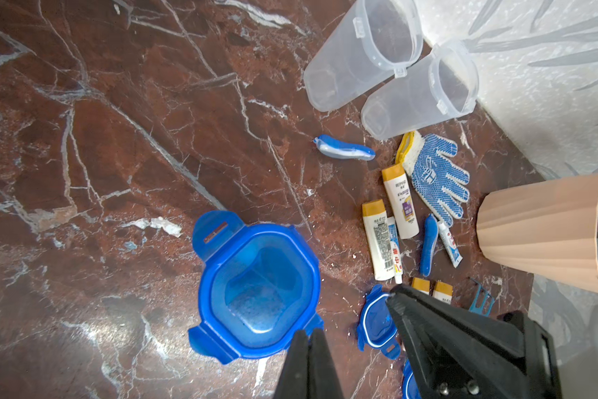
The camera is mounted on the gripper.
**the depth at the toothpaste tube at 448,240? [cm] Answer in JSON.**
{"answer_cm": 46.4}

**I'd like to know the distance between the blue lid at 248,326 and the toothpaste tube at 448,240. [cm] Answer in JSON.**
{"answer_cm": 44.0}

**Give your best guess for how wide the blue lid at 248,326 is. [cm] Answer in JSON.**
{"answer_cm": 8.4}

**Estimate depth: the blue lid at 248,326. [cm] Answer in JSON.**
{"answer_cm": 16.0}

